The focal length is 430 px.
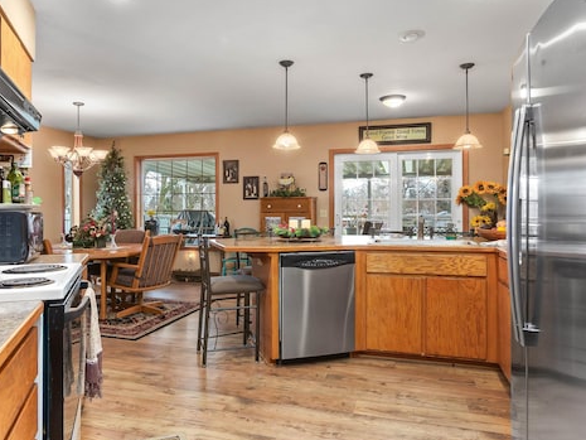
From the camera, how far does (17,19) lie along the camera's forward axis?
2268mm

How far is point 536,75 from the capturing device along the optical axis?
1.26 m

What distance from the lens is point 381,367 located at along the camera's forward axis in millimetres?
3163

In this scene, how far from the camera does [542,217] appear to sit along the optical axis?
1196mm

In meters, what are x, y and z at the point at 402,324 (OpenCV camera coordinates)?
(0.82, 0.78, 3.26)

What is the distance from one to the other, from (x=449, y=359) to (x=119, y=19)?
337 cm

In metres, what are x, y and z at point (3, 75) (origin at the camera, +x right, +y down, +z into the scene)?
(-1.04, -0.52, 1.46)

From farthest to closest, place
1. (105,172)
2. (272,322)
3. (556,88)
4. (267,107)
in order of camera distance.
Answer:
1. (105,172)
2. (267,107)
3. (272,322)
4. (556,88)

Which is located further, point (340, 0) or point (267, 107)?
point (267, 107)

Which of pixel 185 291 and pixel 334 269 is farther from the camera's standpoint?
pixel 185 291

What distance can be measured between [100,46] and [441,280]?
3193mm

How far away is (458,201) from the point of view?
425 cm

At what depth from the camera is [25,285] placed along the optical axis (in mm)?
1483

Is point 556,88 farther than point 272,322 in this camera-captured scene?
No

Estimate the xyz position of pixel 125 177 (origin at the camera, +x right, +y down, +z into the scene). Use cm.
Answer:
(-276, -71, 689)

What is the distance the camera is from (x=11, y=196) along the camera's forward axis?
8.72 feet

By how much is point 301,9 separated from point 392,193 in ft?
12.9

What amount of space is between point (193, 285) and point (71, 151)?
8.48ft

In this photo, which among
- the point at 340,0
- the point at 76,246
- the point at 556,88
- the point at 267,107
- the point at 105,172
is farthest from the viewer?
the point at 105,172

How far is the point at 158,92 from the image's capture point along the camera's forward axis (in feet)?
15.2

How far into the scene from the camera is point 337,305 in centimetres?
324

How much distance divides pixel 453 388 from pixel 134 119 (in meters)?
5.17

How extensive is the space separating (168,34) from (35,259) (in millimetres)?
1828
